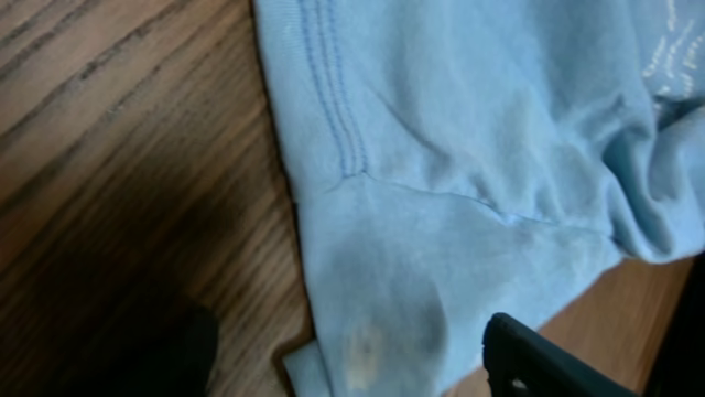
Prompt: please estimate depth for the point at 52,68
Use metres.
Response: approximately 0.078m

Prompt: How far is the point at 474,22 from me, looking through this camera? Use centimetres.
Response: approximately 13.2cm

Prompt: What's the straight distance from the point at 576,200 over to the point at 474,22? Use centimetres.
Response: approximately 8.9cm

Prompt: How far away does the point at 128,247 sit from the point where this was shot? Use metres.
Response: approximately 0.088m

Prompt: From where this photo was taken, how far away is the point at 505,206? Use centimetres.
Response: approximately 14.3cm

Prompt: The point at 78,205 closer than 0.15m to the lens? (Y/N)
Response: Y

